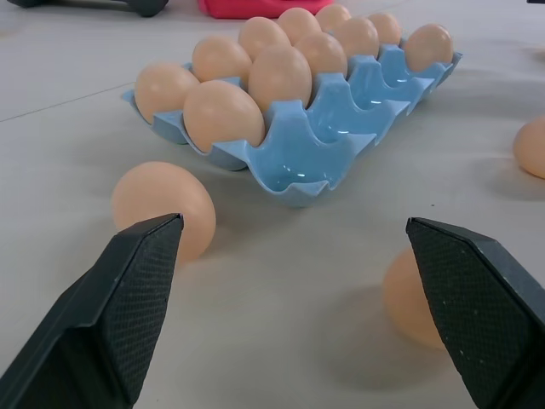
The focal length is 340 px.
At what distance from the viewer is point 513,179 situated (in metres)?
0.198

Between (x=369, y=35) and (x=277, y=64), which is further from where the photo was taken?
(x=369, y=35)

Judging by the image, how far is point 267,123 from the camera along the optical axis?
181 mm

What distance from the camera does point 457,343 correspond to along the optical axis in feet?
0.249

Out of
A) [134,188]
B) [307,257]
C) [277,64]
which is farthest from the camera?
[277,64]

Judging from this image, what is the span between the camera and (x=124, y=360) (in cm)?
6.3

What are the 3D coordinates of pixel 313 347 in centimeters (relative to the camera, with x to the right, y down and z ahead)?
(1.5, 5.0, 11.6)

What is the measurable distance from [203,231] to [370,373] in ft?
0.252

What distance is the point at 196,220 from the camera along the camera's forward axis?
128 millimetres

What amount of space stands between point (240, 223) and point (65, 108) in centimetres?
18.5

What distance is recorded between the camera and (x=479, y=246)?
7.3 cm

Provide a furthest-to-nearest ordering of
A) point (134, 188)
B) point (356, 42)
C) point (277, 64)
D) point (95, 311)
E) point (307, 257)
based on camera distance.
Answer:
1. point (356, 42)
2. point (277, 64)
3. point (307, 257)
4. point (134, 188)
5. point (95, 311)

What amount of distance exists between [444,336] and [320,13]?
292mm

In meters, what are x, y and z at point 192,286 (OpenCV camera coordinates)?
(-0.032, 0.033, 0.136)

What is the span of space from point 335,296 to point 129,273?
0.088m

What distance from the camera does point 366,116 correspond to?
0.200 meters

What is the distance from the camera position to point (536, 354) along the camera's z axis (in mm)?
56

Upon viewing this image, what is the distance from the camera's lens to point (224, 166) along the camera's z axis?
0.588 ft

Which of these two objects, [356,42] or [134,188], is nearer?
[134,188]

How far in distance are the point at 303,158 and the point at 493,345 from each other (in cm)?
12.9

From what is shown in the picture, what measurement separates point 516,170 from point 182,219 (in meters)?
0.206

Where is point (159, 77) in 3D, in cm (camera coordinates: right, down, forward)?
(-6.3, -7.2, 18.7)

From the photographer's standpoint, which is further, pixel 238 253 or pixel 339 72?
pixel 339 72
